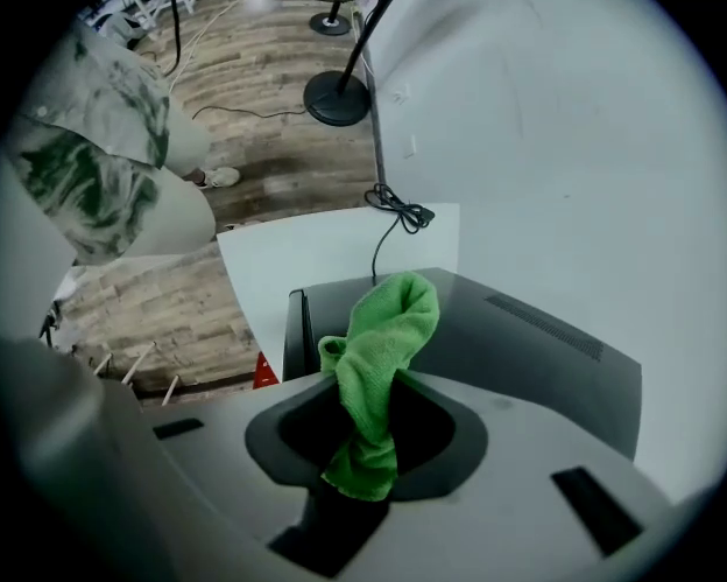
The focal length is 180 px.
Judging by depth only, is the green cloth at (385, 337) nearer to the viewer than the surface at (357, 243)?
yep

camera to the surface at (501, 196) distance pls
Give it in centimetres.
39.5

Which is closest to the camera between the surface at (506, 304) and the surface at (323, 186)?
surface at (506, 304)

Distance between the surface at (501, 196) and the green cloth at (385, 337) please
Give it in centimetres.
57.7

Compute the depth difference, the surface at (450, 207) minus the surface at (378, 440). Give it in centimetres.
35.5

What's the distance between the surface at (378, 440) and the surface at (323, 186), in centimetres?
119.2

What is the direct line distance between the surface at (450, 207) and the surface at (357, 243), in centimetres?
30.5

how far away is the surface at (524, 304) from the camera in this shot
Give it in centimetres.
24.1

